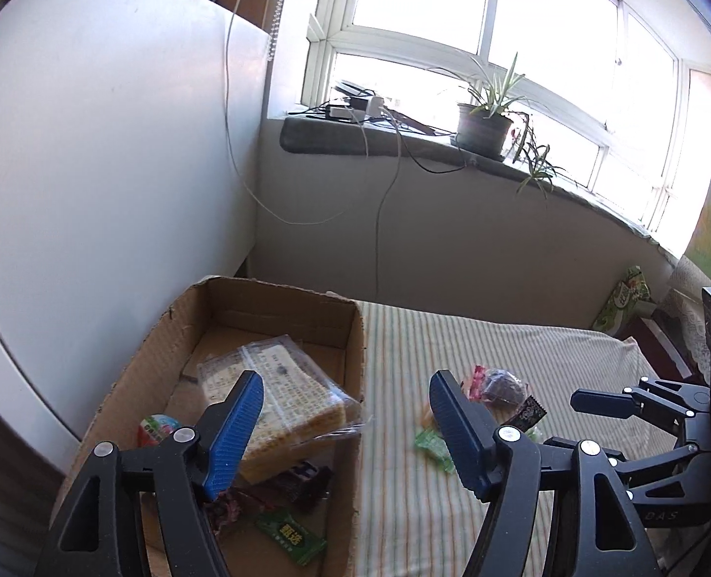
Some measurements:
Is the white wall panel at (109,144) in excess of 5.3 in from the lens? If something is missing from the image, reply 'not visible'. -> yep
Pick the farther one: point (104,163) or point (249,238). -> point (249,238)
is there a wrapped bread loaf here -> yep
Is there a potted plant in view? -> yep
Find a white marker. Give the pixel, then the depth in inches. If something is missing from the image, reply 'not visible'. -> not visible
